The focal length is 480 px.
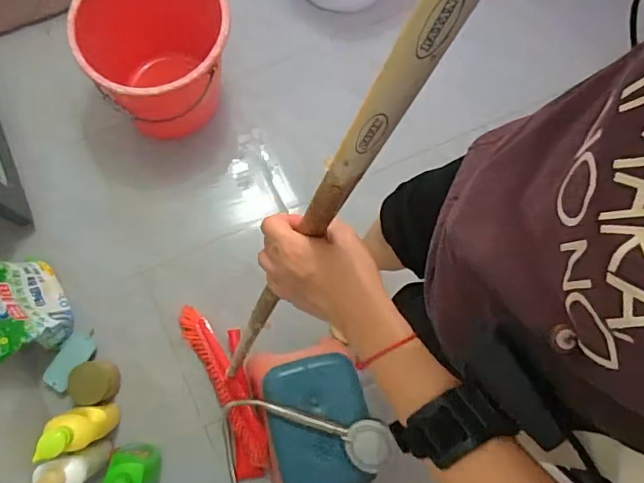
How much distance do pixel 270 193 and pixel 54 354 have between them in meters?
0.720

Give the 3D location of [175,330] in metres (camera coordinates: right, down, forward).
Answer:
(-0.369, 0.222, 1.154)

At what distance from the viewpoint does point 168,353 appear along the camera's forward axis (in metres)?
1.136

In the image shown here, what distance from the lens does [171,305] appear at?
3.836 ft

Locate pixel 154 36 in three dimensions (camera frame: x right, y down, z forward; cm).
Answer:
(-44.3, -53.7, 120.4)

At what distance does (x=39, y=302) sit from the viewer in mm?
1031

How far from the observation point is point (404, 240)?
0.764 m

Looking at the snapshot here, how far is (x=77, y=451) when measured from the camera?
886 mm

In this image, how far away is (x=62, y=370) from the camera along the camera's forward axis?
42.04 inches

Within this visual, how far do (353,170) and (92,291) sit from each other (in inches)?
41.52

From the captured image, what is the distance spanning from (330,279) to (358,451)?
69.9 cm

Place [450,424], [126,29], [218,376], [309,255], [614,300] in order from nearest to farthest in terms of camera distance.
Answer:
[614,300], [450,424], [309,255], [218,376], [126,29]

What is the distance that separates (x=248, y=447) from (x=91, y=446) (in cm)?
33.8

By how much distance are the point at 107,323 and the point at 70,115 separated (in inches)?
23.16

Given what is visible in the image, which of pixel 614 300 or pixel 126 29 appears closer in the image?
pixel 614 300

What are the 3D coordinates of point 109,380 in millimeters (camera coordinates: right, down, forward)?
(-493, 323, 1053)

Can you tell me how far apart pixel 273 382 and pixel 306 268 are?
2.232 ft

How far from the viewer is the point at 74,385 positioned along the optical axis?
3.266 feet

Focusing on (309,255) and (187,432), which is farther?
(187,432)

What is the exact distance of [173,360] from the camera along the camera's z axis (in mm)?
1130

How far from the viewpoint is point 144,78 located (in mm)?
1310

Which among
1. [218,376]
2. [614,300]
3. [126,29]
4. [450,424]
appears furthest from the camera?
[126,29]

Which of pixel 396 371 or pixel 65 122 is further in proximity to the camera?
pixel 65 122
